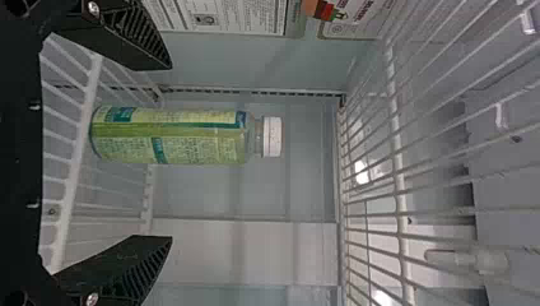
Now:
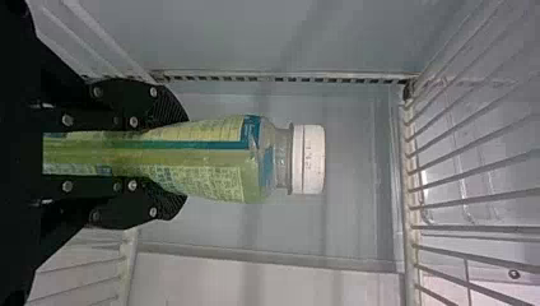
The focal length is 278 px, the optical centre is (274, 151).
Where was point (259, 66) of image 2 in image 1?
[240, 84]
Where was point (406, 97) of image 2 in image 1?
[341, 106]
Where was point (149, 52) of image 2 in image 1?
[162, 73]
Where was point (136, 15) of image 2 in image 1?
hidden
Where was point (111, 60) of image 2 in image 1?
[135, 79]
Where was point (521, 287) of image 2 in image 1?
[410, 227]
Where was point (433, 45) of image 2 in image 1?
[354, 74]
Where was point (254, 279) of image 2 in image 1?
[239, 232]
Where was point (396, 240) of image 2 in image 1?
[335, 204]
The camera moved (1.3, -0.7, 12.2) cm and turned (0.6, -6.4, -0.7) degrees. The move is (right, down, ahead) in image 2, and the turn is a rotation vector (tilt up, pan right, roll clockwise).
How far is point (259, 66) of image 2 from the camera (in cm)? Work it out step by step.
Same point in image 1: (240, 84)
Lens distortion: small
Corrected for the turn = (240, 84) rotated by (-0.6, 6.4, 0.7) degrees = (272, 87)
Shift in y = 87 - 66 = 21 px
Pixels from centre = 87 - 151 = -64 px
Depth = (focal length * move down - pixels from centre * move ahead) / shift = (278 * (-0.7) - (-64) * 12.2) / 21 = (-194.6 - (-780.8)) / 21 = 586.2 / 21 = 27.9 cm
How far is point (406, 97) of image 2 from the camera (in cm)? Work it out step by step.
Same point in image 1: (341, 106)
Lens distortion: small
Corrected for the turn = (341, 106) rotated by (-0.6, 6.4, 0.7) degrees = (375, 109)
Shift in x = 375 - 406 = -31 px
Pixels from centre = 375 - 274 = 101 px
Depth = (focal length * move right - pixels from centre * move ahead) / shift = (278 * 1.3 - 101 * 12.2) / (-31) = (361.4 - 1232.2) / (-31) = -870.8 / (-31) = 28.1 cm
